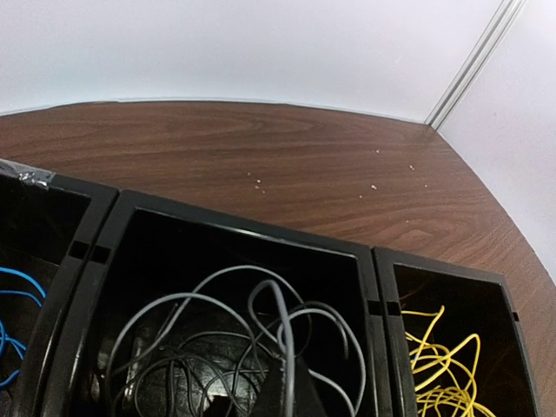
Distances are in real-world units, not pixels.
The spot at (439,117) lies at a distance from the spot at (136,108) of about 60.8 cm.
The z-distance from the camera to the spot at (146,94) is 31.2 cm.
The camera is separated from the spot at (380,291) by 12.6 cm.
Straight-line distance, the spot at (380,291) to the spot at (374,134): 34.3 cm.
In this photo, of the spot at (191,124) and the spot at (374,134), the one closer to the camera is the spot at (191,124).
